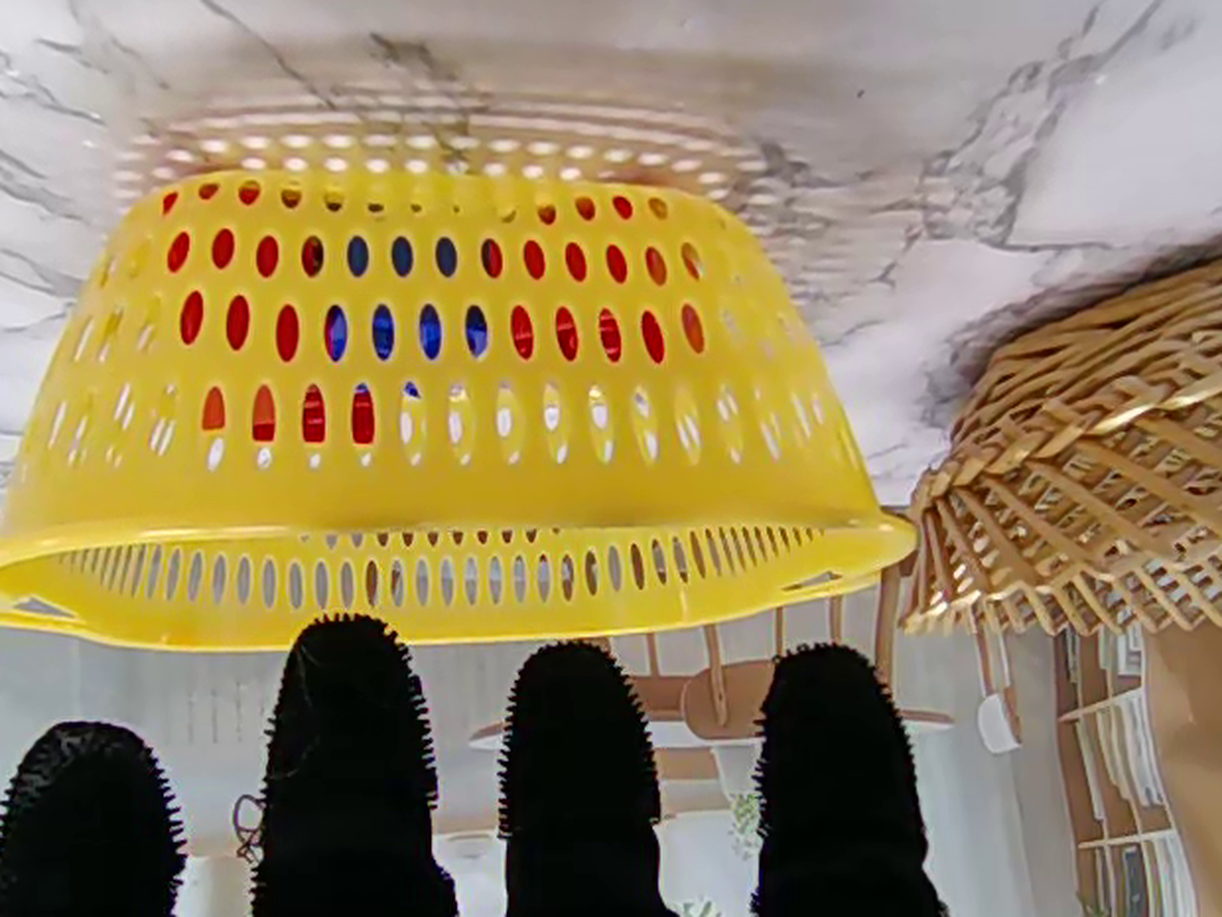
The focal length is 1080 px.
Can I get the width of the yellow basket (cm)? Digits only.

12.7

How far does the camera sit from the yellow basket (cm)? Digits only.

15.5

